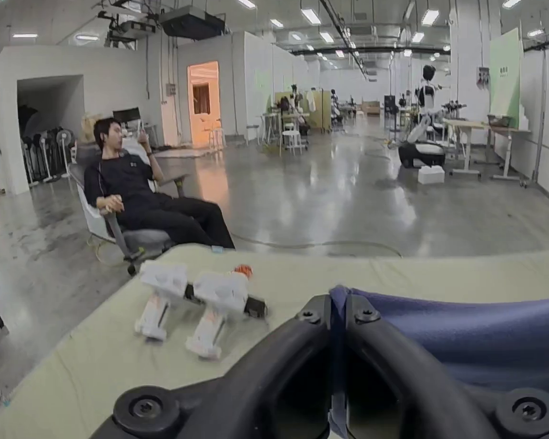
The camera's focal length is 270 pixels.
In the real scene, pixel (373,34) and pixel (119,148) are separated by 6.93 m, point to point.
From the lens, pixel (373,34) is about 5.61 m away.
Weighing pixel (188,345) against pixel (164,44) for camera distance, the nearer is pixel (188,345).
From the viewpoint of this photo, pixel (119,148) is 1.60 m away.
